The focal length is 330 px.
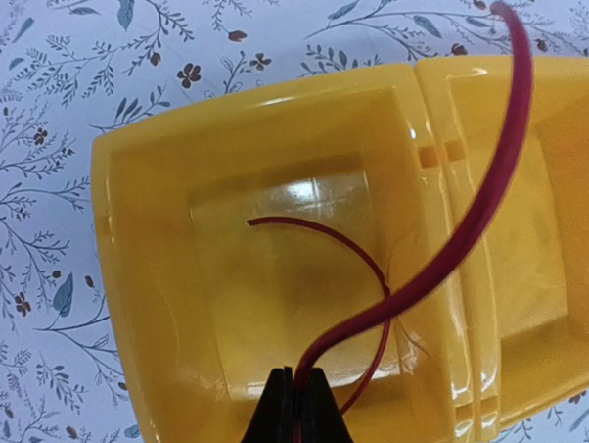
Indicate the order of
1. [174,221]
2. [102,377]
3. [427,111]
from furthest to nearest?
[102,377] > [174,221] > [427,111]

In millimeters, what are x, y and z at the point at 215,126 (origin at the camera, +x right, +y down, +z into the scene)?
(-26, -31, 106)

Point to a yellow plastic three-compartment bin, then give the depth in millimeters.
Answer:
(133, 276), 107 millimeters

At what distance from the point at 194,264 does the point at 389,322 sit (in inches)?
4.26

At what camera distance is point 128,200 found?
11.3 cm

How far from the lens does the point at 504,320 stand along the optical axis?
16.5 centimetres

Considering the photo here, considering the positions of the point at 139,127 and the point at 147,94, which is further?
the point at 147,94

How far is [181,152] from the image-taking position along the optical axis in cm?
12.2

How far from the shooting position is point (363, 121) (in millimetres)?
124

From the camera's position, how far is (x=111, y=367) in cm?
18.1

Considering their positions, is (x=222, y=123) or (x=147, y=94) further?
(x=147, y=94)

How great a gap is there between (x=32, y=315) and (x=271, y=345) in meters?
0.181

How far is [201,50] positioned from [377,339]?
7.99 inches

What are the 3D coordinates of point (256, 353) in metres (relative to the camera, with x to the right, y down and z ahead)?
(-0.021, 0.072, 0.173)

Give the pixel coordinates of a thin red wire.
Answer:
(479,221)

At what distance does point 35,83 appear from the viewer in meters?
0.199

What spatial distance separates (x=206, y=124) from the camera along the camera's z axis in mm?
103

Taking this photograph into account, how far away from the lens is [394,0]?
0.183 metres

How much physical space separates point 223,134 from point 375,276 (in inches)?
4.20
